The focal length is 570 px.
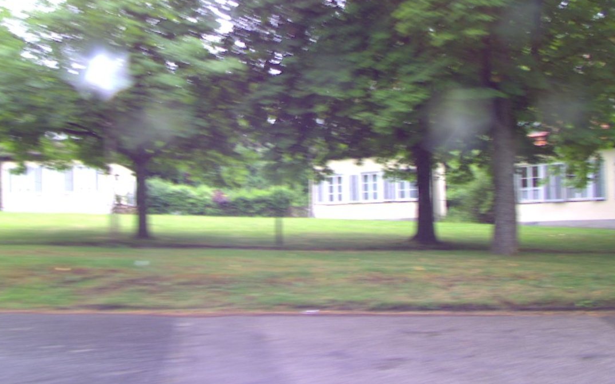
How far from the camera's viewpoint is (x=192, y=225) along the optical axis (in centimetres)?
2312

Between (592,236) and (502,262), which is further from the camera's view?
(592,236)

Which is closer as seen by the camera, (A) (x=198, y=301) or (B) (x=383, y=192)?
(A) (x=198, y=301)

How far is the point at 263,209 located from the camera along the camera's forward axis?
35.8 meters

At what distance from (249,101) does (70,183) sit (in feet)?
79.8

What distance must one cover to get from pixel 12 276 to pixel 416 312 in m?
7.28

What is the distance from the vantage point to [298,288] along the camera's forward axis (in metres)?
10.4

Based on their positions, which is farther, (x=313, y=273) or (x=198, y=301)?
(x=313, y=273)

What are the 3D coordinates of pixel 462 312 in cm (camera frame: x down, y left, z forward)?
(197, -259, 1003)

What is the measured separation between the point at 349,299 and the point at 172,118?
20.7 ft

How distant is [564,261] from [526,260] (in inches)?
33.0

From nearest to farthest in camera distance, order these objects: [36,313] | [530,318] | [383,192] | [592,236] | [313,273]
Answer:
[36,313] → [530,318] → [313,273] → [592,236] → [383,192]

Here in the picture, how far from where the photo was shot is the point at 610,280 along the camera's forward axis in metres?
11.7

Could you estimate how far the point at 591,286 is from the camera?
11389 mm

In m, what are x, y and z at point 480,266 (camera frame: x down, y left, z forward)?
(1.45, -3.38, 11.87)

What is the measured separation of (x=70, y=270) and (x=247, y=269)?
334 cm

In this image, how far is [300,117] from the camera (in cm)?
1671

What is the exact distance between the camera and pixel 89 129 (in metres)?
16.9

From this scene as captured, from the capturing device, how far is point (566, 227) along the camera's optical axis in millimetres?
25664

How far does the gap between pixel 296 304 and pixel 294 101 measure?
7.93 meters

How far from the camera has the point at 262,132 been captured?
16962mm

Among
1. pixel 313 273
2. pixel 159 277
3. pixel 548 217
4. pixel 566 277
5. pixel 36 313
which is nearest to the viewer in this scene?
pixel 36 313

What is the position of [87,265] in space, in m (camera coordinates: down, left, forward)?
(1.33, 4.17, 10.31)
